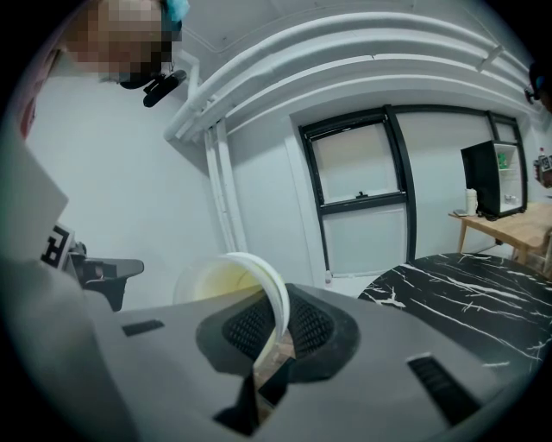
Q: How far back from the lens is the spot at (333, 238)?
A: Roughly 134.6cm.
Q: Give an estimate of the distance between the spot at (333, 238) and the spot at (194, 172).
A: Roughly 172.2cm.
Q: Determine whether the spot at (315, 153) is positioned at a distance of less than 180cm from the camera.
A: Yes.
